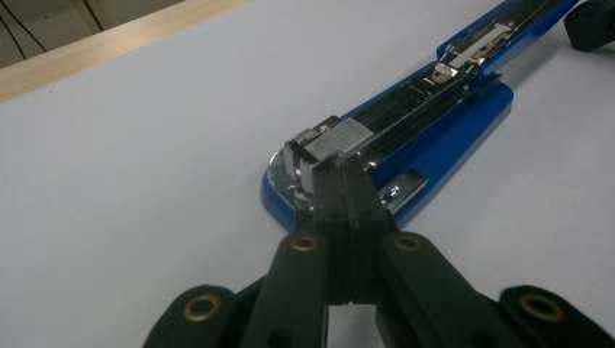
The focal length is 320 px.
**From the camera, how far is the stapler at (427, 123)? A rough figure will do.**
5 inches

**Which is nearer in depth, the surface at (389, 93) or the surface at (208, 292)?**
the surface at (208, 292)

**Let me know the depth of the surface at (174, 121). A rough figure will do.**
7 inches

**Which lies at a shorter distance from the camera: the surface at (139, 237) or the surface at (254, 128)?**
the surface at (139, 237)

